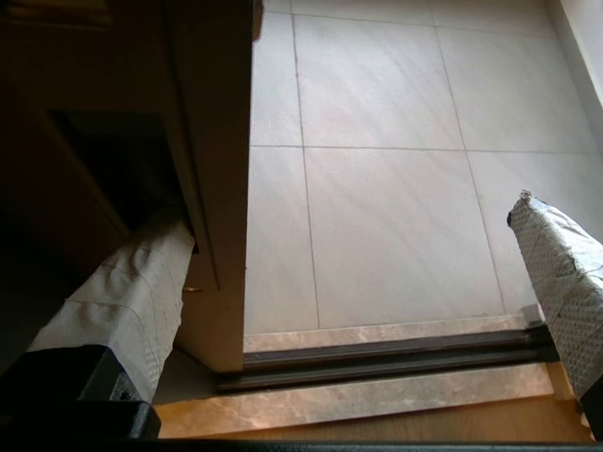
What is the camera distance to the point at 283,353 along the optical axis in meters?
1.107

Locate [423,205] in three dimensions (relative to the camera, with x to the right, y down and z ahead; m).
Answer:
(0.401, -0.065, 1.328)

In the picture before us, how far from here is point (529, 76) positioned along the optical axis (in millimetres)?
1596

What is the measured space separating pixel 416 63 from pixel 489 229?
27.07 inches

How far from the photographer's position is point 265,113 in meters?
1.366

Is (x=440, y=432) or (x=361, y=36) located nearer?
(x=440, y=432)

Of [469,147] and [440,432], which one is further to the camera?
[469,147]

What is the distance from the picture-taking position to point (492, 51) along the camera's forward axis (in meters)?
1.611

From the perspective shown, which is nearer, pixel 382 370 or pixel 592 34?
pixel 382 370

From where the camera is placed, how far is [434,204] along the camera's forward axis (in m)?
1.334

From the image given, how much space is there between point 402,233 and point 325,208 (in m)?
0.257

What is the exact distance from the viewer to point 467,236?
1.308 meters

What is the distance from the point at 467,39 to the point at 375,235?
0.958m

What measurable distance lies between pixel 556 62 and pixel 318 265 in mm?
1360

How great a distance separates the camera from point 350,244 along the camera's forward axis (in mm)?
1254

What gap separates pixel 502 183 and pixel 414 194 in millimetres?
340

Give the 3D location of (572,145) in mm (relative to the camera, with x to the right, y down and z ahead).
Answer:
(1038, -306, 1503)

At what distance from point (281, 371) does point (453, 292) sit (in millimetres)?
577

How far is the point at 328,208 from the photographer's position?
1.285 m

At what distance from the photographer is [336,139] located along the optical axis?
4.500 ft

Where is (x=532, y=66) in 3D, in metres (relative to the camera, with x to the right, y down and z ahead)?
(0.946, -0.653, 1.616)
